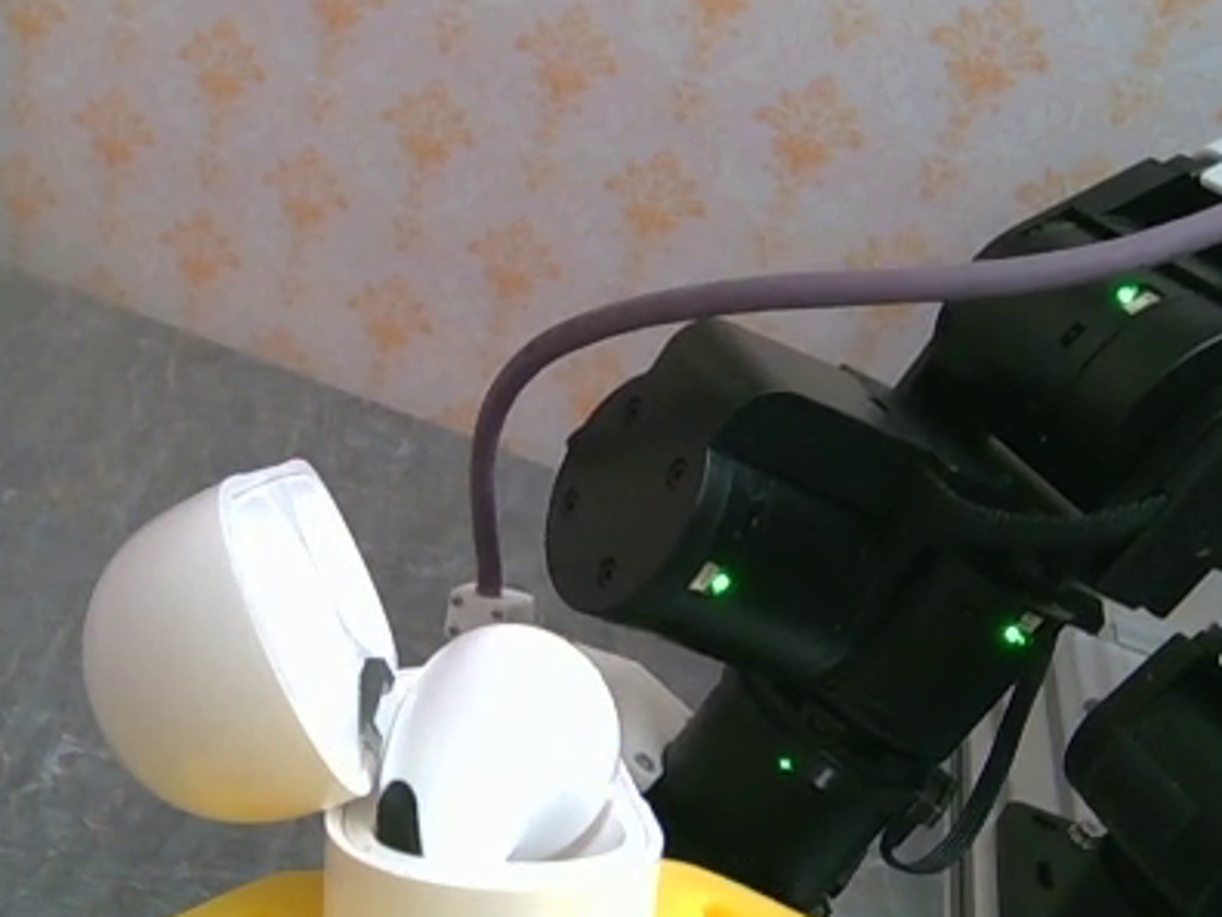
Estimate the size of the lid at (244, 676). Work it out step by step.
Actual span ≈ 1.9 cm
Edges: (182, 505), (295, 815)
Span in pixels = √((295 − 182)² + (815 − 505)²) = 330 px
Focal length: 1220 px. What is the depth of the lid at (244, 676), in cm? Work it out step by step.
Distance from the camera = focal length × actual span / span in pixels = 1220 × 1.9 / 330 = 7.0 cm
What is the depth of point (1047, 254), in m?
0.254
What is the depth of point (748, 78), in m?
0.655
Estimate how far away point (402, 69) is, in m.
0.716
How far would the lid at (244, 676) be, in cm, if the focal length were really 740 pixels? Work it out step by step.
Distance from the camera = focal length × actual span / span in pixels = 740 × 1.9 / 330 = 4.3 cm
